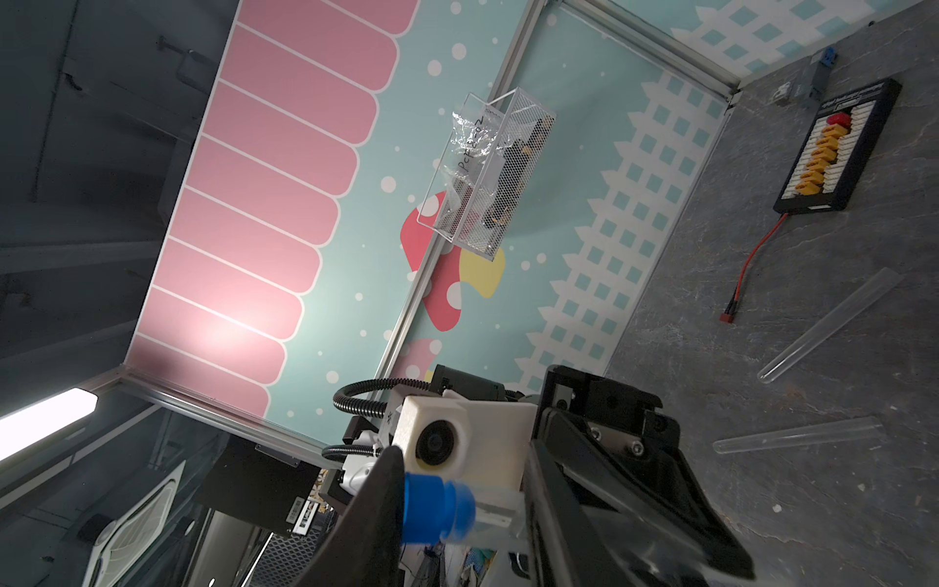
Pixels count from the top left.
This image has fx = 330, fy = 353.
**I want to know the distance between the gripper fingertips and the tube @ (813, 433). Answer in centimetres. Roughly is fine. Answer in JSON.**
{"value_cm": 42}

